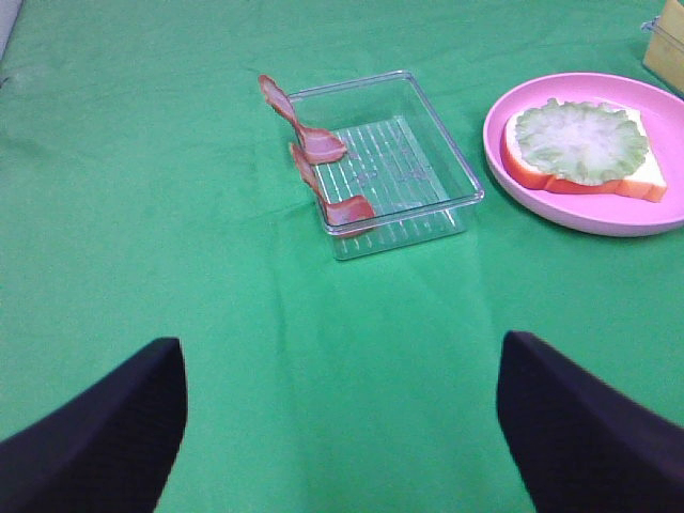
The depth of pixel column 450, row 20 is 70 centimetres.
The depth of pixel column 50, row 251 is 47 centimetres.
The depth of pixel column 453, row 315 is 41 centimetres.
